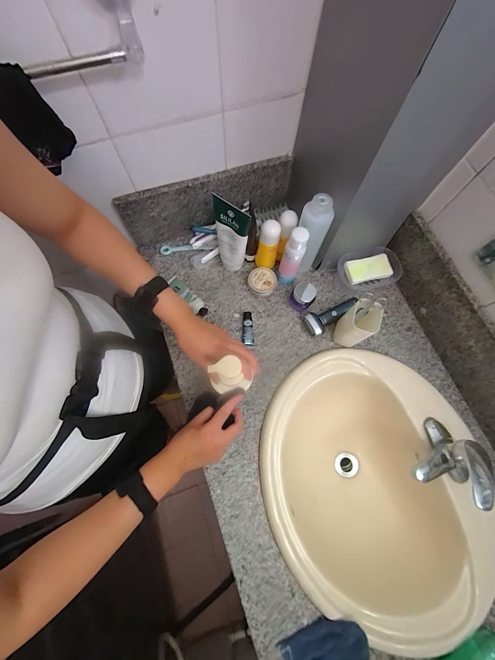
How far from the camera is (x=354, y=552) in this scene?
0.557 meters

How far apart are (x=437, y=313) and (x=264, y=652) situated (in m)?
0.717

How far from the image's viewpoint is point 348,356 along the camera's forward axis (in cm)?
60.3

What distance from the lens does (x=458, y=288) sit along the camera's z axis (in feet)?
1.706

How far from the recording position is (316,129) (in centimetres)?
53.5

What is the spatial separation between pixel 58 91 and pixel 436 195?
0.656 metres

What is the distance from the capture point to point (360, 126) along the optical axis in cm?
47.5

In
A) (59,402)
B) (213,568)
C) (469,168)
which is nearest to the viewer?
(59,402)

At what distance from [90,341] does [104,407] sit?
0.094 meters

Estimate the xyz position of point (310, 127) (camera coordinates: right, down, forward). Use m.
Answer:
(0.129, -0.416, 0.540)

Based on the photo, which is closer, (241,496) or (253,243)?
(241,496)

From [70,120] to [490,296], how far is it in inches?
30.32

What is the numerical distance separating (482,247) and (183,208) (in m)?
0.598

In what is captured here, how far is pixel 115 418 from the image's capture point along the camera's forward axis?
0.375 m

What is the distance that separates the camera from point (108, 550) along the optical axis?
0.328 m

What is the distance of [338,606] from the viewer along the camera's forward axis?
0.463 meters

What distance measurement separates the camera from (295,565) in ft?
1.582

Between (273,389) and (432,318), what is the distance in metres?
0.400

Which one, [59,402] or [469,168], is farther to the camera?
[469,168]

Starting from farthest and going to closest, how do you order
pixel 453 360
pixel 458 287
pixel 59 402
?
pixel 453 360 → pixel 458 287 → pixel 59 402

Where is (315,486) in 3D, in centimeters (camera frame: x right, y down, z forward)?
(17.5, 40.3, 67.8)

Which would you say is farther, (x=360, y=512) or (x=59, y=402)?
(x=360, y=512)

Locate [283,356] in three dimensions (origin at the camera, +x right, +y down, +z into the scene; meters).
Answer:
(0.083, 0.062, 0.611)
